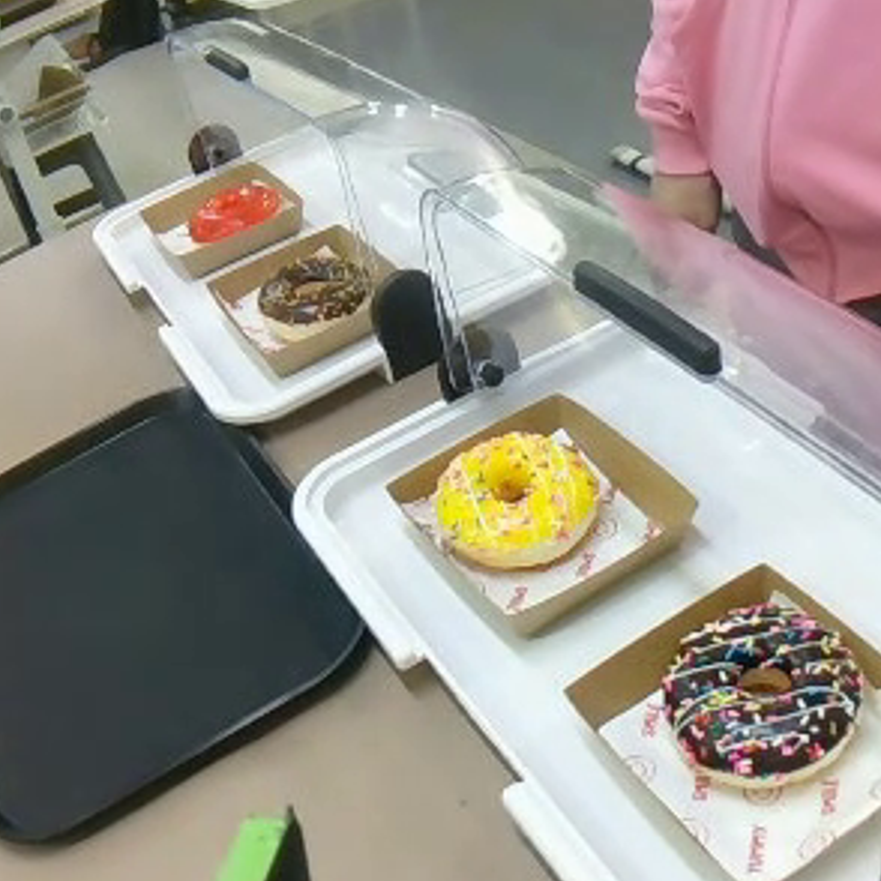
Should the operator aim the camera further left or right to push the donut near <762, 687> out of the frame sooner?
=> left
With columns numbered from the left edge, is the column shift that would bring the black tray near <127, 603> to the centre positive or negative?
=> positive
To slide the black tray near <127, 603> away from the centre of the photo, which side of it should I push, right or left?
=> right
